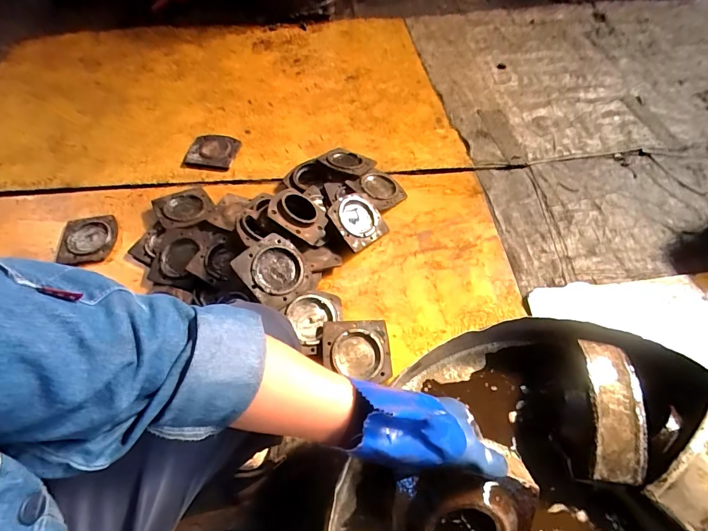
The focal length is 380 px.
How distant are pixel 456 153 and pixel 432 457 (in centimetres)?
108.3

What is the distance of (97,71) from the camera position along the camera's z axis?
6.191 feet

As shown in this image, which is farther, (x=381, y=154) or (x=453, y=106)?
(x=453, y=106)

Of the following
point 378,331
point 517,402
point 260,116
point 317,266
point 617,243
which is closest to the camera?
point 517,402

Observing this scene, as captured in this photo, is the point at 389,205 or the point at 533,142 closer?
the point at 389,205

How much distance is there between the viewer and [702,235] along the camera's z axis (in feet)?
3.536

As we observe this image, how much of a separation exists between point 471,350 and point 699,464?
0.258 metres

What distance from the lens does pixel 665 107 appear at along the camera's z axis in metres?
1.453

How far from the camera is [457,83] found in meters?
1.564

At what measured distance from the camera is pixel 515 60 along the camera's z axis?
69.06 inches

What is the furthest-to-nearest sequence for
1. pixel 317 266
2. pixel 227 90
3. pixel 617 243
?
pixel 227 90
pixel 617 243
pixel 317 266

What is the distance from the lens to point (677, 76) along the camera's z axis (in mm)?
1603

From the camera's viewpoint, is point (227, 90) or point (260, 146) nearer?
point (260, 146)

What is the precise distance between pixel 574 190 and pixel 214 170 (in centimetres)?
113.5

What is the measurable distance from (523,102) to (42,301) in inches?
64.74

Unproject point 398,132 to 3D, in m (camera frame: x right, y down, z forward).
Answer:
(0.158, -0.469, 1.341)

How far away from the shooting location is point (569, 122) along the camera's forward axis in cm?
137.8

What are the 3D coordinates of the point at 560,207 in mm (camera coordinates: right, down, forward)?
(612, -173, 1128)

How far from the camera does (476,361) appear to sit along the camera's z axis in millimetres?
529

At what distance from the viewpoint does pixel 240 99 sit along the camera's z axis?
1.508 meters

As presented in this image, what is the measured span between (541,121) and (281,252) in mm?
1108

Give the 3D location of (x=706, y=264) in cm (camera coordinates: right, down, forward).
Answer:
(93.6, -0.3, 101.0)

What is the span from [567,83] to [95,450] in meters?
1.864
